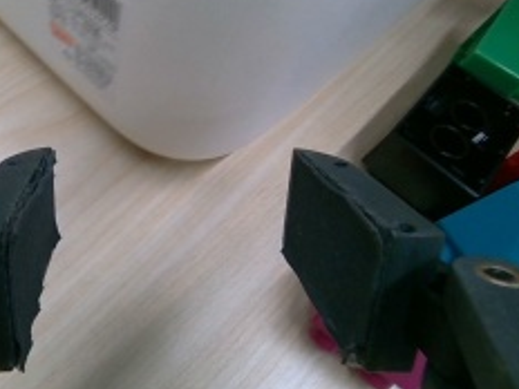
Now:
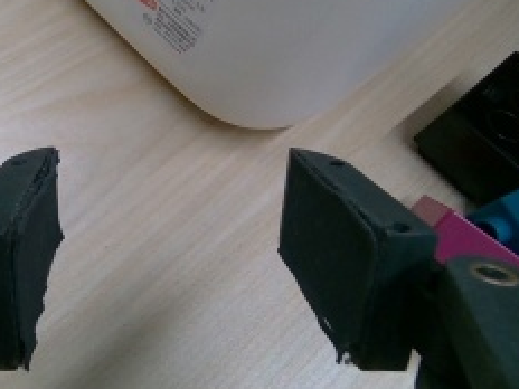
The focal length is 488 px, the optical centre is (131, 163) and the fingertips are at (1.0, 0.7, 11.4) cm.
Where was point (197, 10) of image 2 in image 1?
[108, 48]
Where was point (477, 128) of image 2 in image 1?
[420, 148]
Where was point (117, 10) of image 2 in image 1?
[42, 44]
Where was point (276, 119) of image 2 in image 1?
[210, 149]
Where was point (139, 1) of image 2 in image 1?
[57, 37]
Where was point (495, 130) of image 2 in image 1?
[439, 148]
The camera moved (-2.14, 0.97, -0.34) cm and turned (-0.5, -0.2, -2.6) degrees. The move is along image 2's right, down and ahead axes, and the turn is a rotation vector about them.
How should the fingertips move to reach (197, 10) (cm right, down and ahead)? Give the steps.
In image 1: (108, 48)
Lens distortion: small
Corrected for the turn = (108, 48) rotated by (0.5, 0.2, 2.6) degrees = (115, 43)
Disparity in x = 115 - 197 = -82 px
Pixels from centre = 115 - 131 = -16 px
Depth = (focal length * move right - pixels from centre * move ahead) / disparity = (488 * (-2.14) - (-16) * (-0.34)) / (-82) = (-1044.32 - 5.44) / (-82) = -1049.76 / (-82) = 12.8 cm
Right of the camera = (x - centre x) * depth / focal length = (197 - 131) * 12.8 / 488 = 1.7 cm
Down from the camera = (y - centre y) * depth / focal length = (10 - 163) * 12.8 / 488 = -4.0 cm
Offset = (right, down, depth) - fingertips = (1.7, -4.0, 12.8) - (1.0, 0.7, 11.4) = (0.7, -4.7, 1.4) cm
Between the fingers? no
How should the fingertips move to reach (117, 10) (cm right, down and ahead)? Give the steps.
In image 1: (42, 44)
Lens distortion: small
Corrected for the turn = (42, 44) rotated by (0.5, 0.2, 2.6) degrees = (49, 36)
Disparity in x = 49 - 117 = -68 px
Pixels from centre = 49 - 131 = -82 px
Depth = (focal length * move right - pixels from centre * move ahead) / disparity = (488 * (-2.14) - (-82) * (-0.34)) / (-68) = (-1044.32 - 27.88) / (-68) = -1072.2 / (-68) = 15.8 cm
Right of the camera = (x - centre x) * depth / focal length = (117 - 131) * 15.8 / 488 = -0.5 cm
Down from the camera = (y - centre y) * depth / focal length = (10 - 163) * 15.8 / 488 = -5.0 cm
Offset = (right, down, depth) - fingertips = (-0.5, -5.0, 15.8) - (1.0, 0.7, 11.4) = (-1.5, -5.7, 4.4) cm
Between the fingers? no
